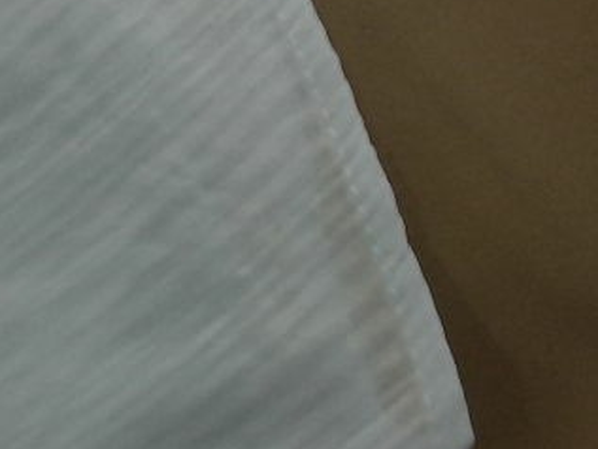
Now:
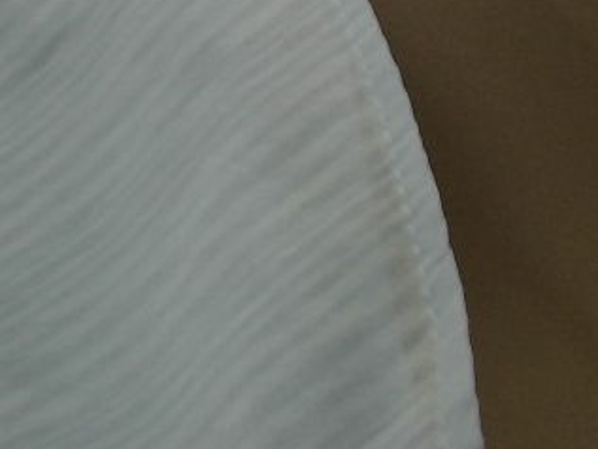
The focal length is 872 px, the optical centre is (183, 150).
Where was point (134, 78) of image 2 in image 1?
[27, 59]
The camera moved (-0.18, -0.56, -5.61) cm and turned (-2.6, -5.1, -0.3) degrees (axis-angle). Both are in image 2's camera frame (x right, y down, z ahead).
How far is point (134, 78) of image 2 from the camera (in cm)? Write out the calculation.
In image 1: (27, 59)
Lens distortion: small
With the camera's turn undone = (27, 59) rotated by (2.6, 5.1, 0.3) degrees = (106, 19)
Shift in y = 19 - 78 = -59 px
Pixels from centre = 19 - 150 = -131 px
Depth = (focal length * move down - pixels from centre * move ahead) / shift = (872 * (-0.56) - (-131) * (-5.61)) / (-59) = (-488.32 - 734.91) / (-59) = -1223.23 / (-59) = 20.7 cm
